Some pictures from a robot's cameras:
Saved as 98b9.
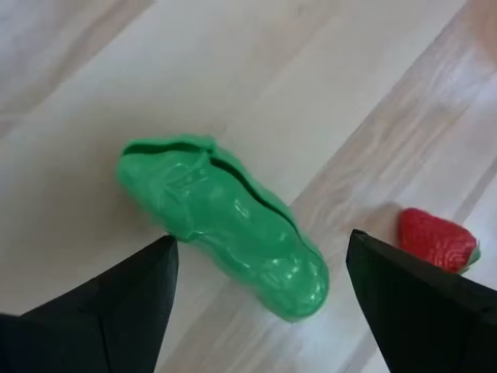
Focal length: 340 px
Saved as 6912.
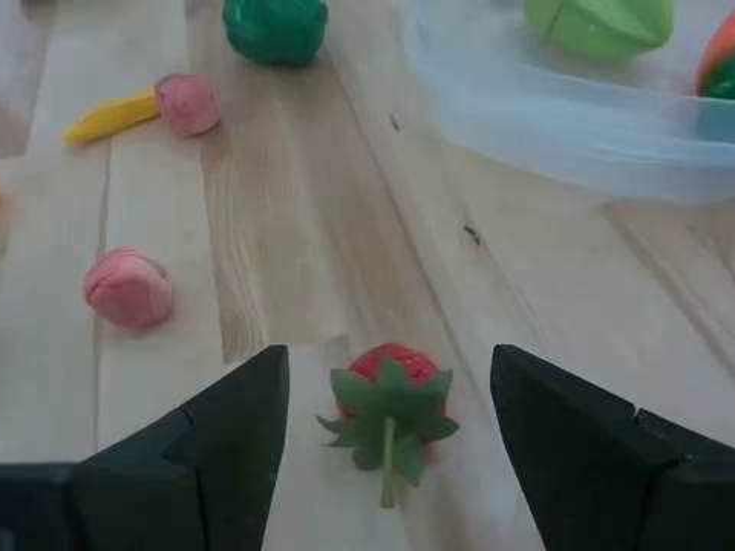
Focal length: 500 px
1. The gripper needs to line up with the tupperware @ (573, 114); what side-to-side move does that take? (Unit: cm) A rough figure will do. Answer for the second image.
Right 7cm.
